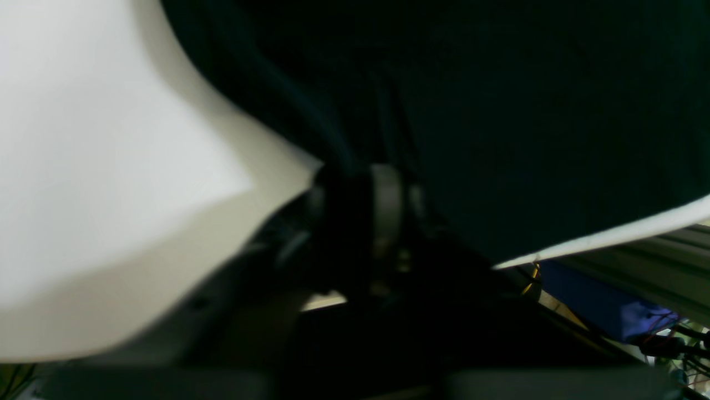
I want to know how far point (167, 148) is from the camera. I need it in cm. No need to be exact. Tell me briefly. Approximately 10 cm.
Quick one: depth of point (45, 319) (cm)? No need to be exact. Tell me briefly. Roughly 11 cm.
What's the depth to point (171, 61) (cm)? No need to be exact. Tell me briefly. Close to 10 cm.
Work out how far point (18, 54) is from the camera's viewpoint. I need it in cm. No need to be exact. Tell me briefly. About 10 cm.
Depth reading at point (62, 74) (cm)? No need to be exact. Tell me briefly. 10 cm, roughly.
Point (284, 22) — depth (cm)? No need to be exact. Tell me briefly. 10 cm.
